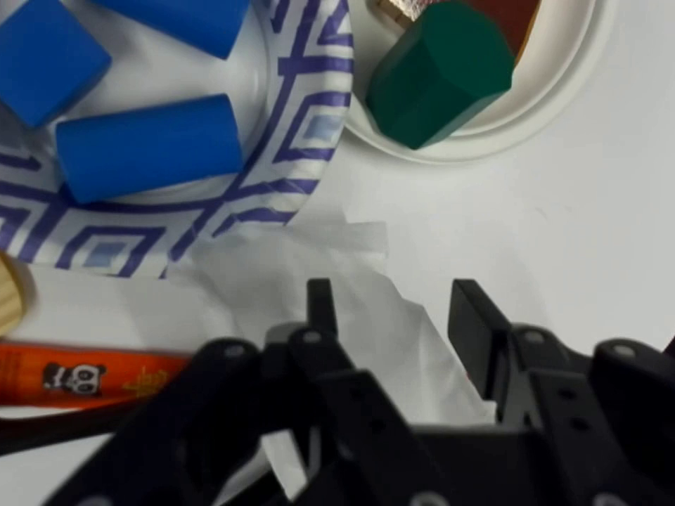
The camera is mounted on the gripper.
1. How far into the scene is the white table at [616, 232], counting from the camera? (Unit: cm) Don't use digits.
Twenty-eight centimetres
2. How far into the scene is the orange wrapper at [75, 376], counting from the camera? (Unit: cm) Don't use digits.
Twenty centimetres
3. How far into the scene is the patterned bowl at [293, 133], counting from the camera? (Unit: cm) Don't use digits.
Nineteen centimetres
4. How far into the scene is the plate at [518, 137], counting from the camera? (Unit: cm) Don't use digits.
Twenty-three centimetres
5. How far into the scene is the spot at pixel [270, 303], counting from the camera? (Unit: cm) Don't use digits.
Eighteen centimetres
